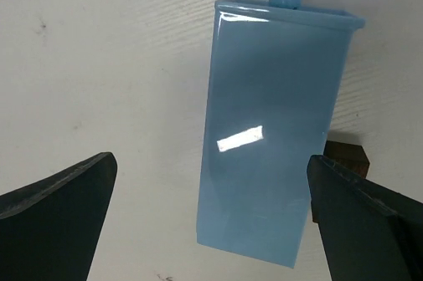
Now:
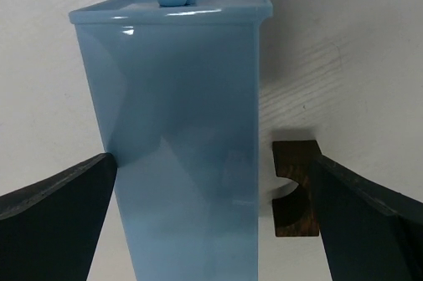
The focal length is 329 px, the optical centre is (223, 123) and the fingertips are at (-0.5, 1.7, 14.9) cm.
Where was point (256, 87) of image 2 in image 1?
[338, 86]
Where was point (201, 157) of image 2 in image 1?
[280, 138]
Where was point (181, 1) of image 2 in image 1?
[290, 7]
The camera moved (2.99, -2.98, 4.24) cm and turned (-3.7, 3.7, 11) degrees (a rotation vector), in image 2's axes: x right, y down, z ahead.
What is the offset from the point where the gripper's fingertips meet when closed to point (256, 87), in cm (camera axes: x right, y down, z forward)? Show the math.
In image 1: (338, 86)
Lens distortion: small
Without the rotation = (338, 86) rotated by (3.7, -3.7, -11) degrees = (305, 46)
Shift in x = 305 − 256 = 49 px
Pixels from centre = 305 − 223 = 82 px
Depth = (focal length × move right − pixels from centre × move ahead) ÷ shift = (329 × 2.99 − 82 × 4.24) ÷ 49 = (983.71 − 347.68) ÷ 49 = 636.03 ÷ 49 = 13.0 cm
Right of the camera = (x − centre x) × depth ÷ focal length = (256 − 223) × 13.0 ÷ 329 = 1.3 cm
Down from the camera = (y − centre y) × depth ÷ focal length = (87 − 123) × 13.0 ÷ 329 = -1.4 cm
Offset = (right, down, depth) − fingertips = (1.3, -1.4, 13.0) − (-0.5, 1.7, 14.9) = (1.8, -3.1, -1.9) cm
If I closed now, would that point be between the fingertips? no
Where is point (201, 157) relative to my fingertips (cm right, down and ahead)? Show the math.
In image 1: (280, 138)
Lens distortion: small
Without the rotation = (280, 138) rotated by (3.7, -3.7, -11) degrees = (258, 108)
Shift in x = 258 − 201 = 57 px
Pixels from centre = 258 − 223 = 35 px
Depth = (focal length × move right − pixels from centre × move ahead) ÷ shift = (329 × 2.99 − 35 × 4.24) ÷ 57 = (983.71 − 148.4) ÷ 57 = 835.31 ÷ 57 = 14.7 cm
Right of the camera = (x − centre x) × depth ÷ focal length = (201 − 223) × 14.7 ÷ 329 = -1.0 cm
Down from the camera = (y − centre y) × depth ÷ focal length = (157 − 123) × 14.7 ÷ 329 = 1.5 cm
Offset = (right, down, depth) − fingertips = (-1.0, 1.5, 14.7) − (-0.5, 1.7, 14.9) = (-0.5, -0.2, -0.2) cm
If I closed now, would that point be between the fingertips? yes
